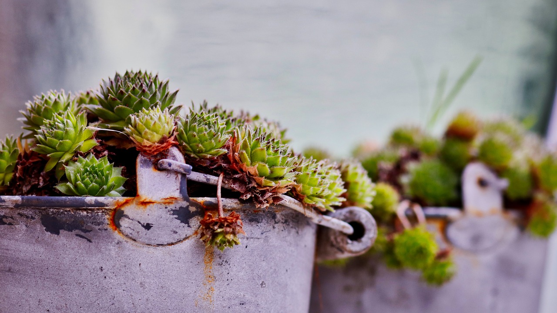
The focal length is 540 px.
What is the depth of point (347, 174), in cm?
32.7
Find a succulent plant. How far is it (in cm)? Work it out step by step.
Position in the image: (131, 97)
Opposite edges: (87, 108), (176, 91)
Apparent size = √((176 − 87)² + (108 − 91)²) = 91 px
Actual size ≈ 4.7 cm
Distance = focal length × actual size / apparent size = 540 × 4.7 / 91 = 27.9 cm
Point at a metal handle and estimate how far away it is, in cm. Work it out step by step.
Position in the image: (284, 202)
Opposite edges: (159, 162), (352, 229)
Apparent size = √((352 − 159)² + (229 − 162)²) = 204 px
Actual size ≈ 10.1 cm
Distance = focal length × actual size / apparent size = 540 × 10.1 / 204 = 26.7 cm
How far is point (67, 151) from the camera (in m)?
0.265
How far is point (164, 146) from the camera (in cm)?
25.3
